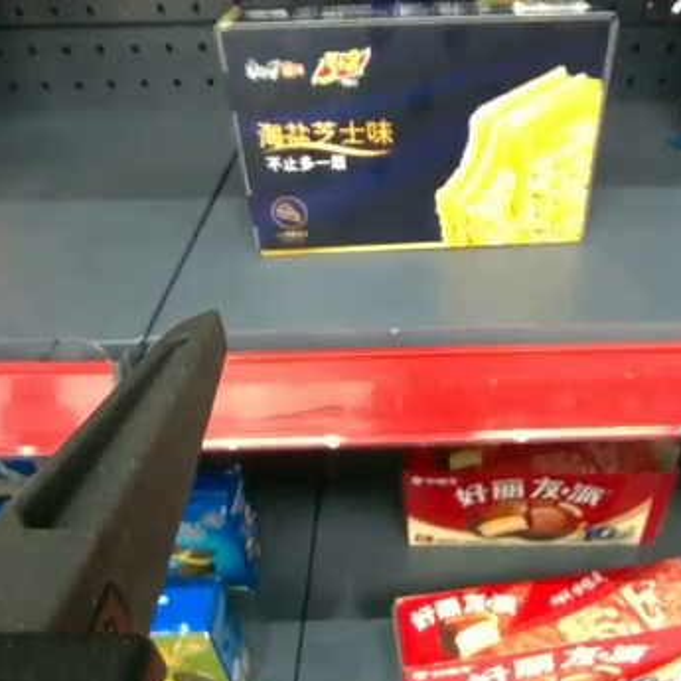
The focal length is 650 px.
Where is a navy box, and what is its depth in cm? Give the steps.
Pixel: (419, 129)
Endpoints: (235, 133), (603, 119)
Size in the image = sqrt((603 - 235)^2 + (133 - 119)^2) = 368 px
Actual size: about 18.8 cm
Distance = focal length * actual size / size in the image = 650 * 18.8 / 368 = 33.2 cm
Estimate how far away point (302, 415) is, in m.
0.303
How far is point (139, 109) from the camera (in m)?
0.533
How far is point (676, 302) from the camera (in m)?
0.311
